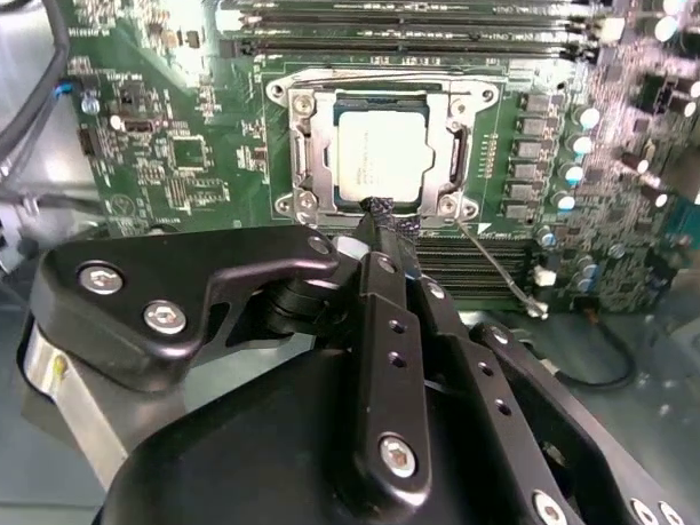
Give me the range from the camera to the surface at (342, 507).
Looks like 0.060 m.
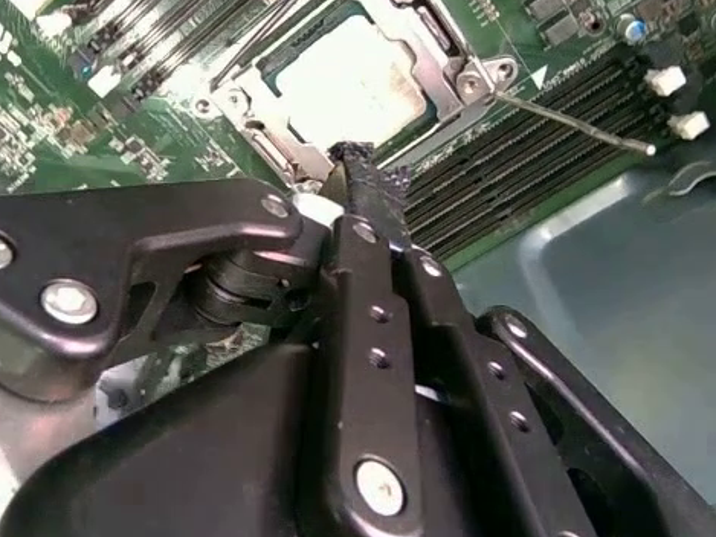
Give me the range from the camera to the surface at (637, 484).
Looks like 0.094 m.
